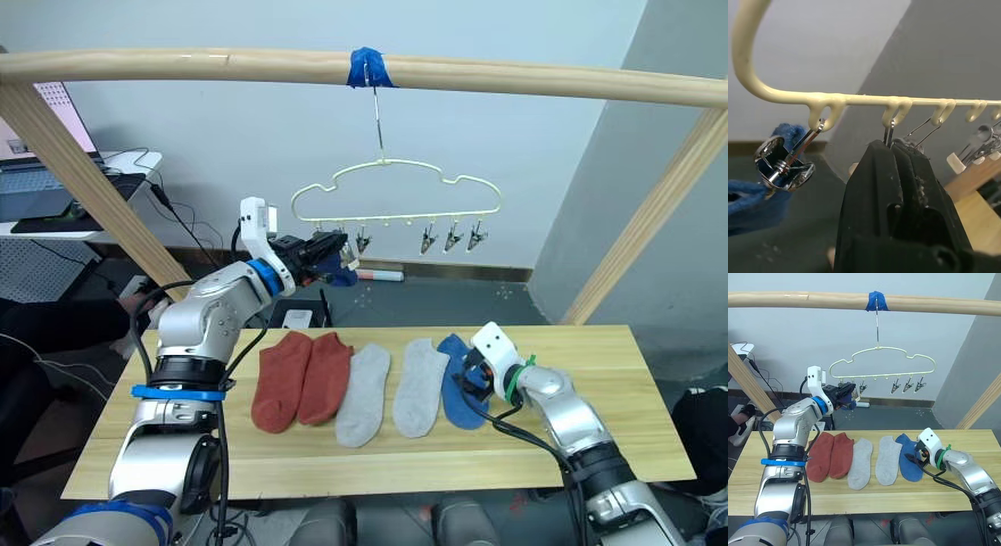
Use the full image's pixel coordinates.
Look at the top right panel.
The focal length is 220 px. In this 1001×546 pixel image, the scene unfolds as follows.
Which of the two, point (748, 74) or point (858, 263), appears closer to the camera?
point (858, 263)

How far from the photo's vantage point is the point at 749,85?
0.083 metres

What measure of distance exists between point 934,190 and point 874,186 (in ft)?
0.061

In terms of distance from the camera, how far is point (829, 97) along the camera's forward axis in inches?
3.43

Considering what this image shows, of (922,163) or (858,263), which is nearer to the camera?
(858,263)

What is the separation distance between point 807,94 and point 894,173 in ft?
0.150

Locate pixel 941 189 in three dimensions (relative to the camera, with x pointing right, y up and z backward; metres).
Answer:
(0.025, -0.017, -0.071)

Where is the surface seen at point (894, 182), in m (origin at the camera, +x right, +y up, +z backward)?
(0.009, -0.014, -0.068)

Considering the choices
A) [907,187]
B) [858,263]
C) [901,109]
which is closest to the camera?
[858,263]

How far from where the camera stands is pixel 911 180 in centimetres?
7.1

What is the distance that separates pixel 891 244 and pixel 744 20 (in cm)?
7.7

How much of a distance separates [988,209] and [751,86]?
0.664 m

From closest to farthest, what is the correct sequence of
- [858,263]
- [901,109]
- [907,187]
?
[858,263]
[907,187]
[901,109]

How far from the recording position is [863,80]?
1052 millimetres

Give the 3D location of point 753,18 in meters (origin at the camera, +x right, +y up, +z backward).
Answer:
(-0.035, 0.037, -0.070)

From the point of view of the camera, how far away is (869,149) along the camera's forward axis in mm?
84

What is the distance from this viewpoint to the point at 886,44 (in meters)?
0.940

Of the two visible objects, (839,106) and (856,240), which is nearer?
(856,240)

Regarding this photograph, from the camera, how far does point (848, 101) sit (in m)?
0.092

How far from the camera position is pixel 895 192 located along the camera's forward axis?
65 millimetres

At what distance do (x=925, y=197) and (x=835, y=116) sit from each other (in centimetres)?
5.0

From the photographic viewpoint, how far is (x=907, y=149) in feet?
0.283
